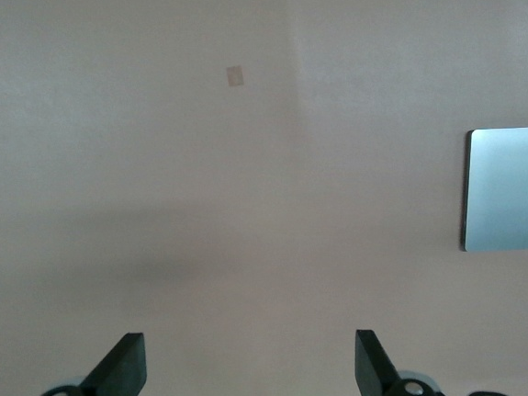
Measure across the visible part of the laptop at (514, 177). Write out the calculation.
True size ≈ 20.8 cm
Opposite edges: (514, 128), (514, 248)
Apparent size = 248 - 128 = 120 px
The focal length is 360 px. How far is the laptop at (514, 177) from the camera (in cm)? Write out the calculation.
Distance = focal length × true size / apparent size = 360 × 20.8 / 120 = 62.4 cm
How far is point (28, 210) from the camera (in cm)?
58.0
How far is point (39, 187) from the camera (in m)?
0.574
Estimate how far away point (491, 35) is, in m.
0.557
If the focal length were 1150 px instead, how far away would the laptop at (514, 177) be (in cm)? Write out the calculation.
Distance = focal length × true size / apparent size = 1150 × 20.8 / 120 = 199.3 cm
